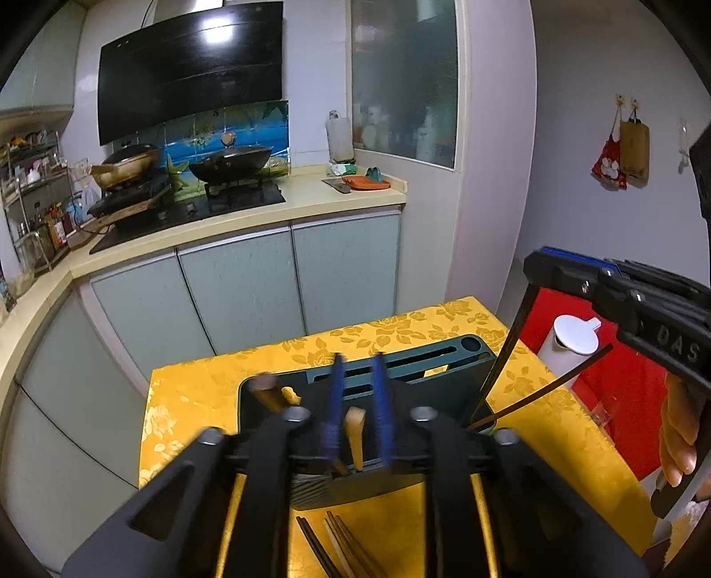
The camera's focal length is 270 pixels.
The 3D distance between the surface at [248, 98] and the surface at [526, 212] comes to one thousand nine hundred eighty-one millimetres.
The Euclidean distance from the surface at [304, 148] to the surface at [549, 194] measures one thousand six hundred sixty-five millimetres.
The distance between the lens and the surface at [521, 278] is one thousand eight hundred sixty-seven millimetres.
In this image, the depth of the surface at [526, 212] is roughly one thousand seven hundred forty-one millimetres.
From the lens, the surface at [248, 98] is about eight hundred forty-two millimetres away.
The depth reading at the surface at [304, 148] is one thousand one hundred sixty-nine millimetres.
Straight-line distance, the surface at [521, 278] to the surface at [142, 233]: two thousand three hundred twenty-one millimetres.
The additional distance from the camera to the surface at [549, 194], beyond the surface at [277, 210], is seven hundred forty-two millimetres.
